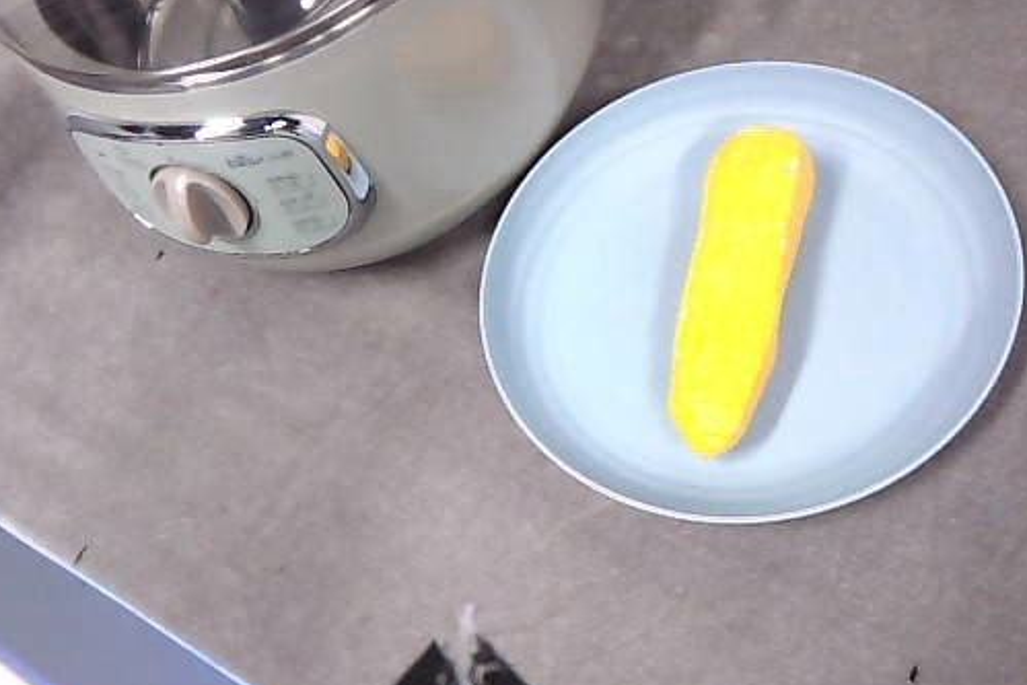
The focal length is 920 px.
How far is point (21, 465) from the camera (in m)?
0.451
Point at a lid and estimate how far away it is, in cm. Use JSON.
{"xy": [108, 42], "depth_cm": 40.4}
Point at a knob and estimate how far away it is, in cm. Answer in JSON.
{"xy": [194, 198], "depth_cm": 35.4}
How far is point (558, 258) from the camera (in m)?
0.405
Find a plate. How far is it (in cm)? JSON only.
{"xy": [908, 278], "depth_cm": 36.1}
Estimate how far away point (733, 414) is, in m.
0.334
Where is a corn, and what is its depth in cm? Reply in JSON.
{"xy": [762, 167], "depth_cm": 35.2}
